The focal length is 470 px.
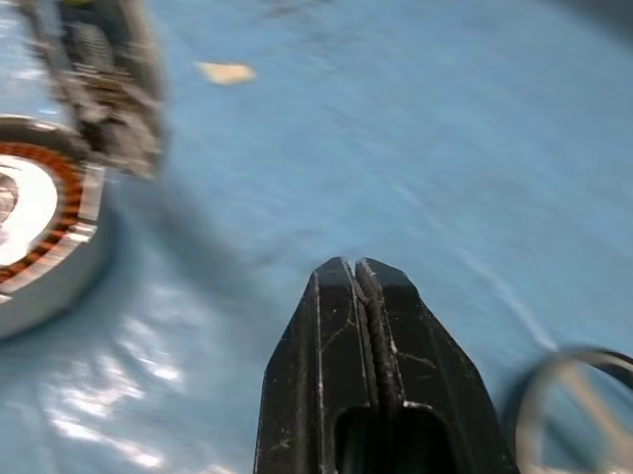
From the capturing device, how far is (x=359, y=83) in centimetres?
28.6

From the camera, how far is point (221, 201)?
0.710 ft

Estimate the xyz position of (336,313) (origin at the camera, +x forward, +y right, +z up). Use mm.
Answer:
(74, 3, -12)

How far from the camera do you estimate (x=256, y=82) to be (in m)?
0.272

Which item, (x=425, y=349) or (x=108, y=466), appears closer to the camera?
(x=425, y=349)

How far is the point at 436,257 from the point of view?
0.214 metres

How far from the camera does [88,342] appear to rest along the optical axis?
6.68 inches

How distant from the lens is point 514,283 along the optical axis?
211 mm

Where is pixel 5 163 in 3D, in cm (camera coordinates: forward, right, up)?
(17.7, -12.4, 2.9)

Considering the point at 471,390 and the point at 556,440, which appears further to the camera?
the point at 556,440

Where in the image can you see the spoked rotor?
[590, 414]

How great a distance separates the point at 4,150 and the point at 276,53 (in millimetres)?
172

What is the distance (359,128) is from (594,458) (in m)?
0.183

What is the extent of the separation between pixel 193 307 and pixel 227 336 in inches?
0.72

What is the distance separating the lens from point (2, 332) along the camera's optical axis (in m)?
0.163

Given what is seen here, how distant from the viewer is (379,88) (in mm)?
286

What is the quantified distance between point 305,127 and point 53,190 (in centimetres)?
13.3

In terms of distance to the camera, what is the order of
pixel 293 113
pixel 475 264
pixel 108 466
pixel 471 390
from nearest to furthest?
pixel 471 390 → pixel 108 466 → pixel 475 264 → pixel 293 113
